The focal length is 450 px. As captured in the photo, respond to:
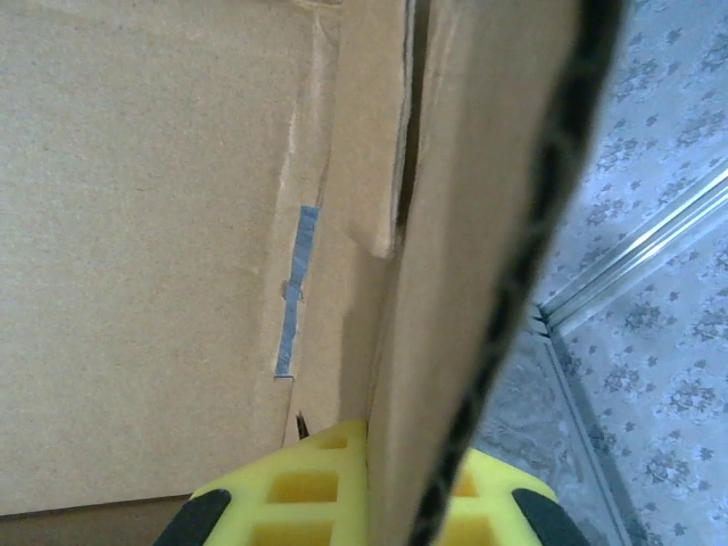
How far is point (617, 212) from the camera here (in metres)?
0.568

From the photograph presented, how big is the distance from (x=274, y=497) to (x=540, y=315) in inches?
27.09

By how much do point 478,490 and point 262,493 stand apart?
0.103 ft

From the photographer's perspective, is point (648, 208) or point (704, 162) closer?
point (704, 162)

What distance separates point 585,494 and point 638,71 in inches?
17.05

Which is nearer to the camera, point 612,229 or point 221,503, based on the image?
point 221,503

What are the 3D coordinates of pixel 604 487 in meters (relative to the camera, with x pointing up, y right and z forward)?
(-0.245, 0.273, 0.503)

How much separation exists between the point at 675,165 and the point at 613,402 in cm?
30.9

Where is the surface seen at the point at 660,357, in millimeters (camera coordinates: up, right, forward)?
(-105, 368, 549)

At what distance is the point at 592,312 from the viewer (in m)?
0.654

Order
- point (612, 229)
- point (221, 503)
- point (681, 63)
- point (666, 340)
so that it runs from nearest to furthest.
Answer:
point (221, 503) → point (681, 63) → point (666, 340) → point (612, 229)

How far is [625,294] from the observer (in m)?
0.616

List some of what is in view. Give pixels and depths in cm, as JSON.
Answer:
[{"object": "patterned backdrop", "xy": [671, 102], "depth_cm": 46.3}, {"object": "aluminium rail", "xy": [637, 256], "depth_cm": 59.3}]

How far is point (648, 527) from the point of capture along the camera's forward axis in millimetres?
504

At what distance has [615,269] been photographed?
2.015 feet

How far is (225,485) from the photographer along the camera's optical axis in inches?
2.59

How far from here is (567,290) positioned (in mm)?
668

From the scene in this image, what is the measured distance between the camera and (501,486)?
0.209ft
